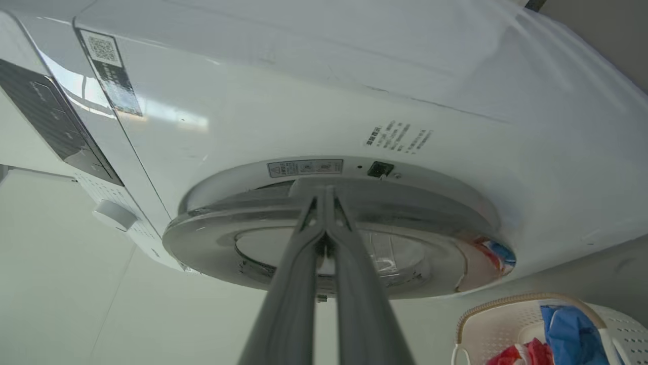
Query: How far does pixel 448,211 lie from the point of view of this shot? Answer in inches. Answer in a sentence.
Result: Pixel 448,211 sits 8.7 in from the camera.
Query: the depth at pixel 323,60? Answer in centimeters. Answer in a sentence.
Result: The depth of pixel 323,60 is 18.0 cm.
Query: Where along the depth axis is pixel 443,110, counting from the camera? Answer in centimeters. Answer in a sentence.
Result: Measured from the camera, pixel 443,110 is 18.9 cm away.
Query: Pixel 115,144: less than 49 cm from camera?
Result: Yes
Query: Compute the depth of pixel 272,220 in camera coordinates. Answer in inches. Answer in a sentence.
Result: The estimated depth of pixel 272,220 from the camera is 8.5 in.
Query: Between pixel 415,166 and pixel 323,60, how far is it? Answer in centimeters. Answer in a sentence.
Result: The distance separating pixel 323,60 and pixel 415,166 is roughly 12.5 cm.
